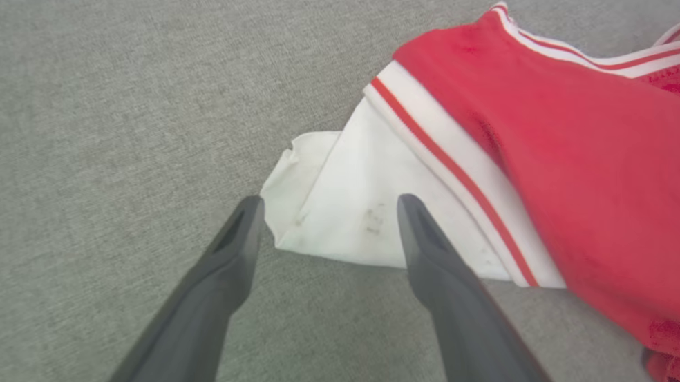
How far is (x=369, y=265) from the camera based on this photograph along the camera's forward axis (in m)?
0.148

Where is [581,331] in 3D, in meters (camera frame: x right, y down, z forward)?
(0.113, 0.066, 0.156)

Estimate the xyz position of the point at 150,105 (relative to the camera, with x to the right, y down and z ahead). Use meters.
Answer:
(-0.090, -0.041, 0.158)

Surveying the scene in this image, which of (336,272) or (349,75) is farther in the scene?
(349,75)

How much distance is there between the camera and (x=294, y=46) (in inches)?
7.04

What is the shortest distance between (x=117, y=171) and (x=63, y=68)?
0.215 ft

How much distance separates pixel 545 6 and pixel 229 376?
278 millimetres

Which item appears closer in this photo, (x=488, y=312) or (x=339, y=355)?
(x=488, y=312)

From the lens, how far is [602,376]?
15.4 cm

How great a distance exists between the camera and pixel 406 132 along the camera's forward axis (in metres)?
0.135

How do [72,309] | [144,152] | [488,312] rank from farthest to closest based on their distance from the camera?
[144,152] → [72,309] → [488,312]

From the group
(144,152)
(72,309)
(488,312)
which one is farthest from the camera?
(144,152)

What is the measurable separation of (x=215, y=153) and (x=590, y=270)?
163 millimetres

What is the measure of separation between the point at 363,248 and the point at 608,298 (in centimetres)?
10.2

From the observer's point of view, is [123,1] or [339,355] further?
[123,1]

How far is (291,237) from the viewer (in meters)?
0.139

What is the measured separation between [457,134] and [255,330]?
11.2 centimetres

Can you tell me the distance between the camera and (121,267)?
0.135 meters

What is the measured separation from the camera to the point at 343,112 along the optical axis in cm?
16.9

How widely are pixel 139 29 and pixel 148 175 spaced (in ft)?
0.276

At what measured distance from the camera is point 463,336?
64 millimetres

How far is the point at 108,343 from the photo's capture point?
4.97 inches

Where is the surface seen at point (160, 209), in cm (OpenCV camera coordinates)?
(-7.6, 0.8, 14.4)
